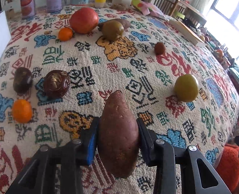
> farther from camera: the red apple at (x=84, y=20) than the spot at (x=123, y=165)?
Yes
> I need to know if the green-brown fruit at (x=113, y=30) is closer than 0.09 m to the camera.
No
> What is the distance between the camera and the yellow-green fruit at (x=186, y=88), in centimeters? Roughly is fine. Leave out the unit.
17
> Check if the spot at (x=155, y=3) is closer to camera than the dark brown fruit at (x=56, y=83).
No
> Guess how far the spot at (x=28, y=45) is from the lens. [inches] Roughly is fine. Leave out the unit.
7
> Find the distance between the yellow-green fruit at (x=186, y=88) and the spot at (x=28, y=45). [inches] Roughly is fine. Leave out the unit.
13
